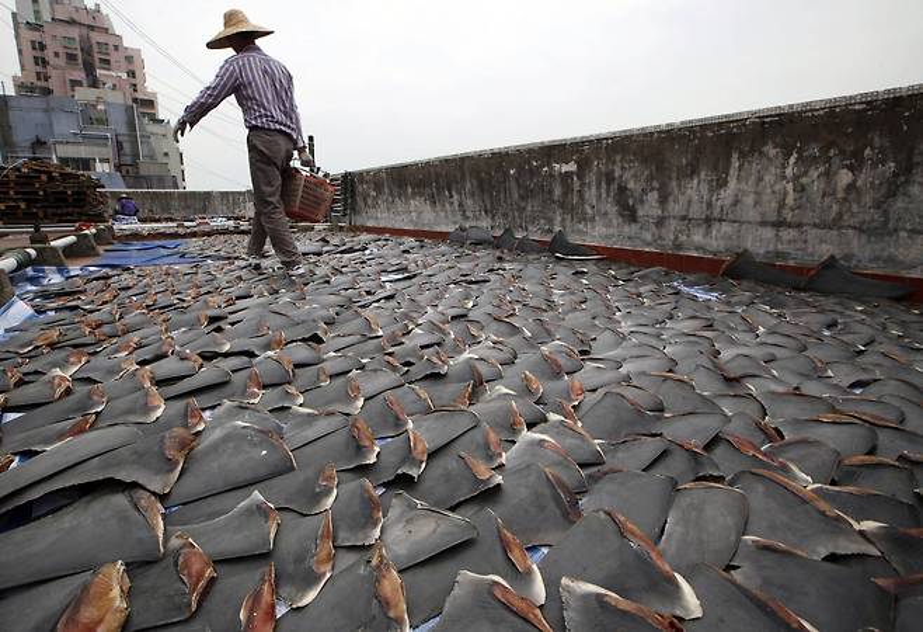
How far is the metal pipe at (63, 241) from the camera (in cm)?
518.9
